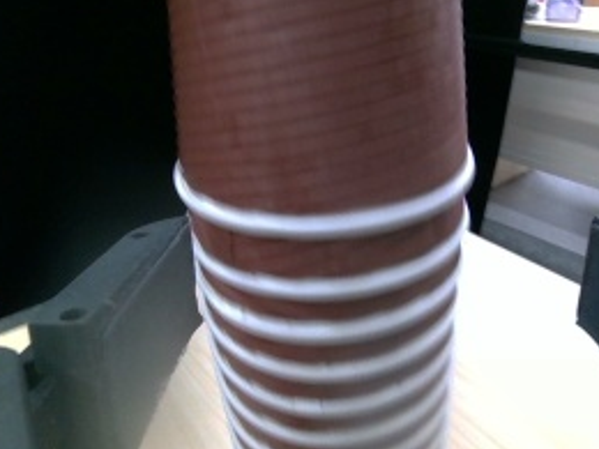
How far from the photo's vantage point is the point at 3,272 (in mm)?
1218

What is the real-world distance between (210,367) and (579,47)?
122.2cm

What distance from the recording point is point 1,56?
1.08 meters

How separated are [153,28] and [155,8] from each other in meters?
0.05

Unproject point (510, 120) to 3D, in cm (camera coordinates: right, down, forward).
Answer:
(77.9, -38.3, 177.4)

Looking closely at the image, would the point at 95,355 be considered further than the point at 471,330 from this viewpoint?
No

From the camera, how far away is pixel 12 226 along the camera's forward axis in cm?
119.8

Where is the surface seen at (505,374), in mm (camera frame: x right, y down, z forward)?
(179, 129, 421)

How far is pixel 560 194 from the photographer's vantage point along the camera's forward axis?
67.16 inches

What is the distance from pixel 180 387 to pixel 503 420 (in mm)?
269

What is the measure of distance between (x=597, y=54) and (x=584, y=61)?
32mm

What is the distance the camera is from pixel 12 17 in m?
1.07

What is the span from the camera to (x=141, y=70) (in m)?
1.24

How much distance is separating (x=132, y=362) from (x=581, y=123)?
1.78 meters

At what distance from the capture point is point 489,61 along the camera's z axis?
4.432 feet

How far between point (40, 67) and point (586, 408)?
1191 millimetres

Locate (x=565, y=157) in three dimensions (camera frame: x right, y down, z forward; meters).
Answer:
(0.911, -0.229, 1.630)

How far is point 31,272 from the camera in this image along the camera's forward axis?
1.25 meters

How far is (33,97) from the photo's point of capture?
113.9 cm
